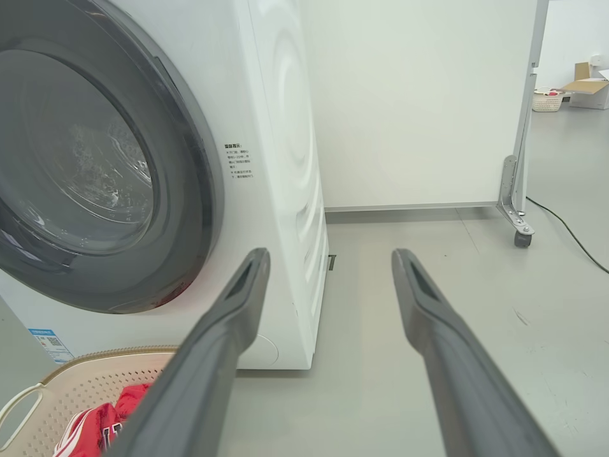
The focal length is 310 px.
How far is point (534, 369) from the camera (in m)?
0.599
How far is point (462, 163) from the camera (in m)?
1.013
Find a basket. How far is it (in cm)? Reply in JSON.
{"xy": [87, 381], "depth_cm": 57.8}
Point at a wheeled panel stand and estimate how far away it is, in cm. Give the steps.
Position in the image: (512, 214)
Opposite edges: (503, 165), (522, 247)
Apparent size = sqrt((522 - 503)^2 + (247 - 165)^2) = 84 px
Physical size: about 27.4 cm
Distance from the camera = focal length * physical size / apparent size = 310 * 27.4 / 84 = 101.1 cm
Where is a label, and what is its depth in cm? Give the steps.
Position in the image: (237, 155)
Opposite edges: (236, 143), (241, 178)
Apparent size = sqrt((241 - 236)^2 + (178 - 143)^2) = 35 px
Physical size: about 4.5 cm
Distance from the camera = focal length * physical size / apparent size = 310 * 4.5 / 35 = 39.9 cm
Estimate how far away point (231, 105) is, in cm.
37.8
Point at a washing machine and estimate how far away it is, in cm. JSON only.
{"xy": [113, 139], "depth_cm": 41.9}
